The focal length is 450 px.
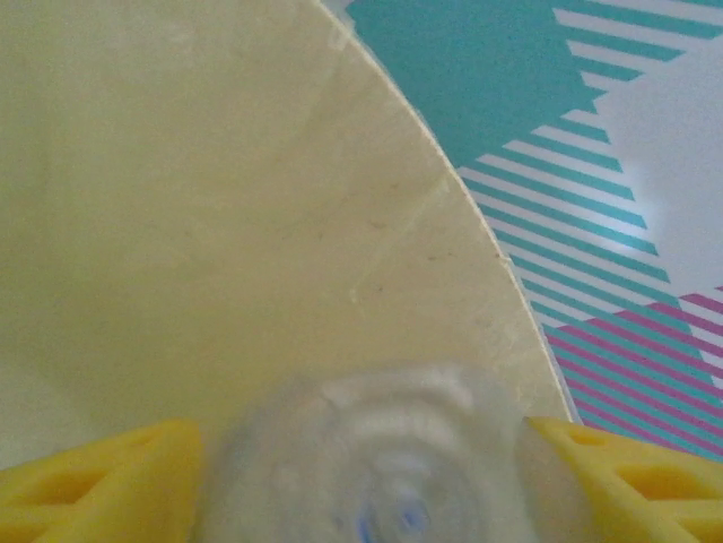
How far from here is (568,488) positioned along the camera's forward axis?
7.2 cm

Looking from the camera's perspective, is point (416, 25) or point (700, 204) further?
point (416, 25)

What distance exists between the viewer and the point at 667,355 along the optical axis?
19.0 cm

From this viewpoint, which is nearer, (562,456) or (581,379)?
(562,456)

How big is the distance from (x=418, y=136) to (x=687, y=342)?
0.154 meters

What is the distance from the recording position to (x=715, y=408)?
0.621 ft

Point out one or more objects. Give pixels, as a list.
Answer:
- bottle (373,436)

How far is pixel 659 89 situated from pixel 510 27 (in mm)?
59

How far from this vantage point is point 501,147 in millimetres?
191

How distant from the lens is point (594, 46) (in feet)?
0.535

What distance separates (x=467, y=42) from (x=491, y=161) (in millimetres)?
50

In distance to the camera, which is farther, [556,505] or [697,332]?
[697,332]

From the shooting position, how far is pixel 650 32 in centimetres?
15.4

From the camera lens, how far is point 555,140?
18.0 cm

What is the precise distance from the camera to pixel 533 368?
0.137 m

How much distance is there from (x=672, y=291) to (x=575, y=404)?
0.072 metres

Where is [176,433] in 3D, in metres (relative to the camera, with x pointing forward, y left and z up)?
(0.082, 0.033, -0.030)

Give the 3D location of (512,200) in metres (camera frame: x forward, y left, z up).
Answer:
(0.197, -0.070, 0.032)
